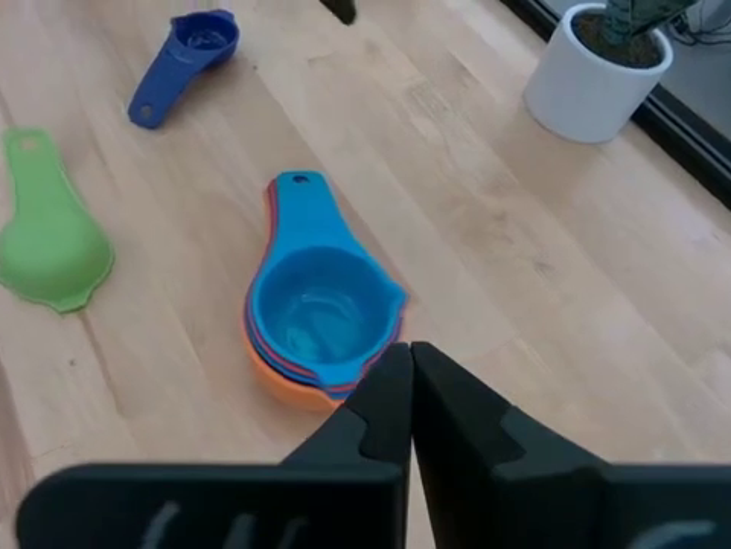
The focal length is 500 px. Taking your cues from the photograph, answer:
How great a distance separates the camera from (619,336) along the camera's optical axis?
1.112 ft

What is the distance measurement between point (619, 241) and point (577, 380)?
5.16 inches

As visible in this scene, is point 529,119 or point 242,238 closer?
point 242,238

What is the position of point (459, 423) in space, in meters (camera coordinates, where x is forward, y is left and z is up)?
(0.068, -0.013, -0.021)

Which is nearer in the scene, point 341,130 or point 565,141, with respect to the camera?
point 341,130

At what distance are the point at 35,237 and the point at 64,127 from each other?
0.397 ft

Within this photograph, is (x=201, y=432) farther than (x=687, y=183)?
No

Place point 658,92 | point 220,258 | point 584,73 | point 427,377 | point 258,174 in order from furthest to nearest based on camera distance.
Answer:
point 658,92
point 584,73
point 258,174
point 220,258
point 427,377

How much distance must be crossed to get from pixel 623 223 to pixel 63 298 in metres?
0.401

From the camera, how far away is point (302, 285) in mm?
264

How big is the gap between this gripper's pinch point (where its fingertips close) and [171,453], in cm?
19.5

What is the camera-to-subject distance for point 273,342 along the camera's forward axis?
23.5 cm

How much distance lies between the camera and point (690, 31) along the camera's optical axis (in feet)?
7.901

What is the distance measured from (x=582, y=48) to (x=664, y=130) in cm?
12.9

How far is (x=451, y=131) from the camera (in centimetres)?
41.5

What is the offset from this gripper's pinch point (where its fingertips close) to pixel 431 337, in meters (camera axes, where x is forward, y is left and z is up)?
(0.204, -0.033, -0.021)

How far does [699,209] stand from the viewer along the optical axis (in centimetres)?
41.9

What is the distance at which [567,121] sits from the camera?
42.5cm

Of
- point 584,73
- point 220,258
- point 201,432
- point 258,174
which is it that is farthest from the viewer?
point 584,73

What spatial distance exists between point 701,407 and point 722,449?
26 millimetres

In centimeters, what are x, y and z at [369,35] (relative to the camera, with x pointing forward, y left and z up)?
(46.4, -0.3, 22.5)

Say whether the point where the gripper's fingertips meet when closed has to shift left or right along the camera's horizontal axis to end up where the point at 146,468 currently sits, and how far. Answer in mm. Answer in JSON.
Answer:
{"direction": "left", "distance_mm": 25}

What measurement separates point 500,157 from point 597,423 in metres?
0.218

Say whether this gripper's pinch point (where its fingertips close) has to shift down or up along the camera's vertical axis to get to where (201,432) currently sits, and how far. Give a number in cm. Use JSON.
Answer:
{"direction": "down", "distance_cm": 6.5}

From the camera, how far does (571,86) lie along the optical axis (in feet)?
1.324

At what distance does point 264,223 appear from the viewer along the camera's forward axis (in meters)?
0.336

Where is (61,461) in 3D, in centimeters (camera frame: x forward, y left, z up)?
(24.2, 15.2, -9.4)
